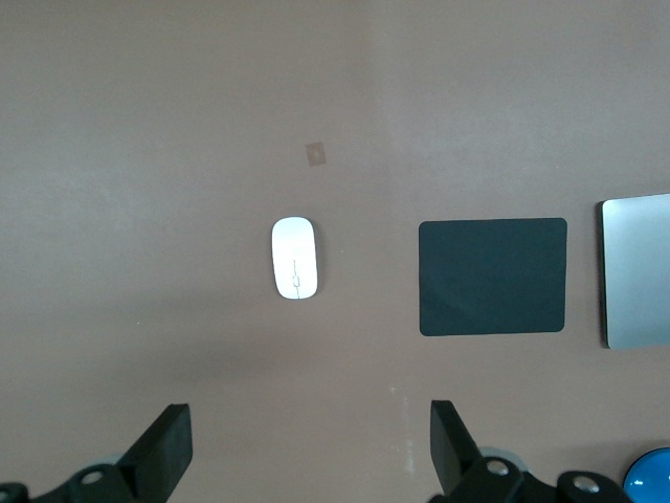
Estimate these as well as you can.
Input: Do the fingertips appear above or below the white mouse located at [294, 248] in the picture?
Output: Below
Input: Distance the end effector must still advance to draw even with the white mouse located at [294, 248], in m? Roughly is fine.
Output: Approximately 0.39 m
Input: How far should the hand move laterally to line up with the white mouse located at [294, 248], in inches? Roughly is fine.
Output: 2 in to the left
